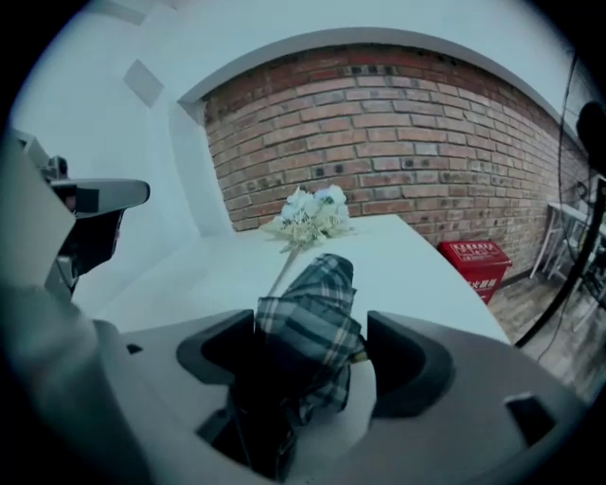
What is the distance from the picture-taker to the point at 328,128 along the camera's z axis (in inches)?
18.52

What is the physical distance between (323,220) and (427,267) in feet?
0.65

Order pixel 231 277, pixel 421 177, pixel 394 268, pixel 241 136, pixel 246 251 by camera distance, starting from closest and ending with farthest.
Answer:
1. pixel 394 268
2. pixel 231 277
3. pixel 246 251
4. pixel 421 177
5. pixel 241 136

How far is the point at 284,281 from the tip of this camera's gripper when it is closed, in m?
0.10

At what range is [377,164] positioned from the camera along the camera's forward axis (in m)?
0.50

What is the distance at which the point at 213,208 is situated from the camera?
24.54 inches

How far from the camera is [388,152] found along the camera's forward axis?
0.47 metres

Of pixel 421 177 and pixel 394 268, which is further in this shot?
pixel 421 177

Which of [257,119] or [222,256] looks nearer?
[222,256]

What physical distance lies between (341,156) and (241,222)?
57.2 cm

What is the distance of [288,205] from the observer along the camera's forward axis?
309 millimetres

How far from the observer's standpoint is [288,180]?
58.6cm

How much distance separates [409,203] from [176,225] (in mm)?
984

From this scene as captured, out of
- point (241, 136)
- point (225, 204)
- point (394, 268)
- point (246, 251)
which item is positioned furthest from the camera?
point (225, 204)

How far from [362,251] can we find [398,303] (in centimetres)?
11.9

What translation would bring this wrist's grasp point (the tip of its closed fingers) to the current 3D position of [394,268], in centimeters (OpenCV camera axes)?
(13.4, -1.3, 8.3)

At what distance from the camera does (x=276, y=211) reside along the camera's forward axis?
65.7 cm

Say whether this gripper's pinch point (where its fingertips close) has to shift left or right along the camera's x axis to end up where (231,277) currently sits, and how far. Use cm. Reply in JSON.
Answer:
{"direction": "left", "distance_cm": 13.5}

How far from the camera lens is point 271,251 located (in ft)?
1.01

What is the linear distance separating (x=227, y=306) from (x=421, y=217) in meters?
0.76

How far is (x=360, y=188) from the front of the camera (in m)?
0.55

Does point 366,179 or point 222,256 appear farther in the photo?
point 366,179

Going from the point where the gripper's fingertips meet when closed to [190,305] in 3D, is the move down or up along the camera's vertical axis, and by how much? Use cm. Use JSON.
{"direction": "down", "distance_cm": 5.2}

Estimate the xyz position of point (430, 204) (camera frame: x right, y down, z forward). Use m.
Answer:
(0.548, -0.167, 0.515)

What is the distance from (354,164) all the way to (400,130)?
0.785 ft

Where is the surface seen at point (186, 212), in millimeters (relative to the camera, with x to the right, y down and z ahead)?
(-516, -122, 494)

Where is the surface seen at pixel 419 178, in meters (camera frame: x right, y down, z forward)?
(0.471, -0.264, 0.482)
